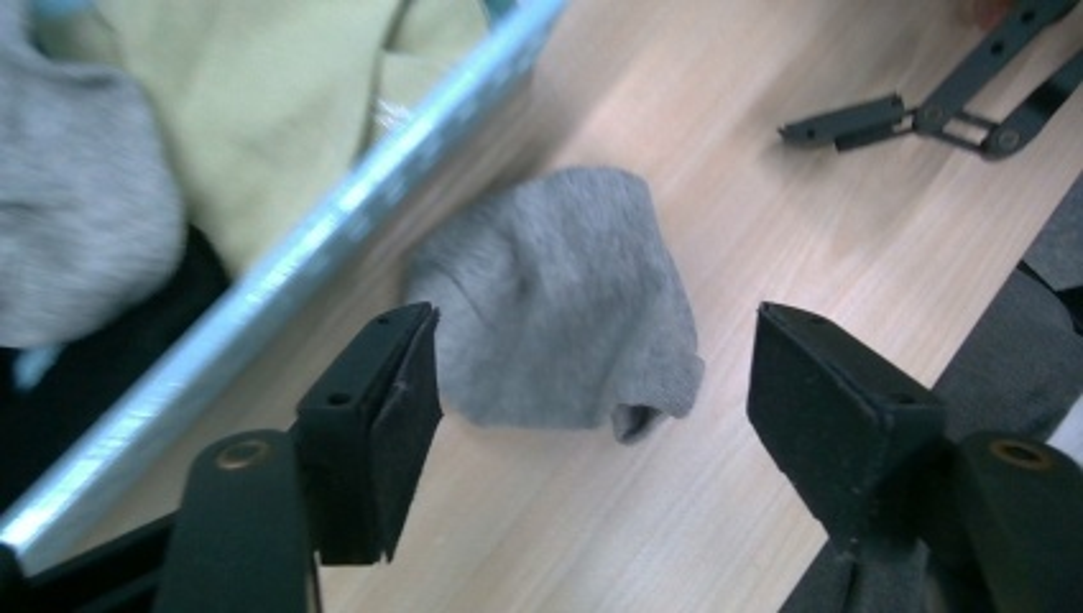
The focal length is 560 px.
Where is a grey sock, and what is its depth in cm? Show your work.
Pixel: (547, 274)
Edges: (510, 192), (592, 425)
Span in the image = √((592 − 510)² + (425 − 192)²) = 247 px
Actual span ≈ 7.3 cm
Distance from the camera = focal length × actual span ÷ span in the image = 560 × 7.3 ÷ 247 = 16.6 cm
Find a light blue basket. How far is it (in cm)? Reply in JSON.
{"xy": [88, 478], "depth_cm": 9.5}
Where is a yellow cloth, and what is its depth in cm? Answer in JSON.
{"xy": [264, 72], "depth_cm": 16.5}
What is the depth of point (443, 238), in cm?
18.5
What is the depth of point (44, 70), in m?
0.147
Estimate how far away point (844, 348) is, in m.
0.084
